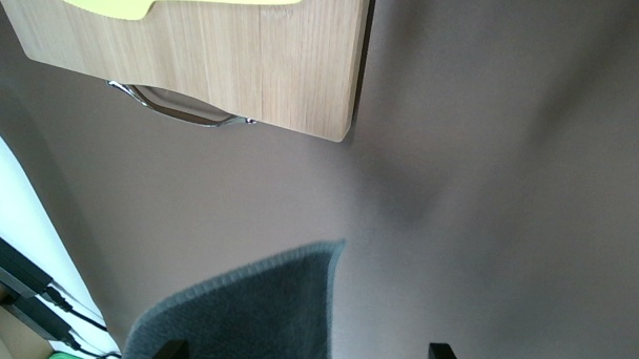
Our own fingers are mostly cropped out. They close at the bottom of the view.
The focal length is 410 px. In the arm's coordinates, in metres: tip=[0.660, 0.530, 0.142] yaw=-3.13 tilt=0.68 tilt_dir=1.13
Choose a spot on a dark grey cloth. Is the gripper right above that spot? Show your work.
Dark grey cloth: pixel (255, 322)
Where the gripper would land: (390, 161)
Gap right in the image: about -0.029 m
Gap up in the image: about -0.003 m
Image right, in the arm's axes = (cos(yaw), sin(yaw)) = (cos(-3.13), sin(-3.13)) = (-1.000, -0.012)
Image up, in the arm's axes = (-sin(yaw), cos(yaw)) = (0.012, -1.000)
Move = gap right * image right + gap up * image up = -0.029 * (-1.000, -0.012) + (-0.003) * (0.012, -1.000) = (0.029, 0.003) m
Goal = tip + move = (0.660, 0.530) + (0.029, 0.003) = (0.689, 0.533) m
Distance to move = sqrt(0.029^2 + 0.003^2) = 0.029 m
Lined up (within 0.02 m)? 0.029 >= 0.02, so no
